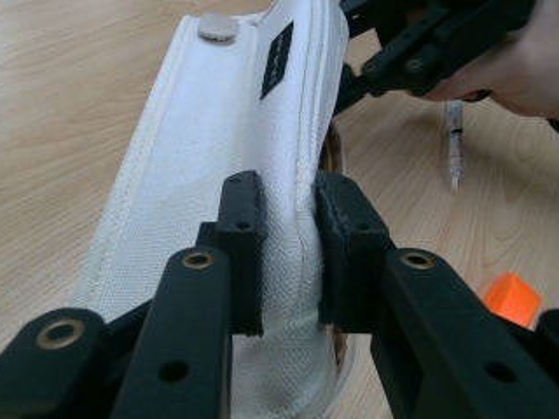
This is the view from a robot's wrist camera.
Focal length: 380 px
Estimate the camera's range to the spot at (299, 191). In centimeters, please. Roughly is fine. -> 11
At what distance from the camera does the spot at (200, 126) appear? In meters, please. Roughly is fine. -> 0.20
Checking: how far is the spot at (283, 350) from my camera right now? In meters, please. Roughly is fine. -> 0.10
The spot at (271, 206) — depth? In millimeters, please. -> 108
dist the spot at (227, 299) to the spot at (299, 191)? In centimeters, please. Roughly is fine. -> 5
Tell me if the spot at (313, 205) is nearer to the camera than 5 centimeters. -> no
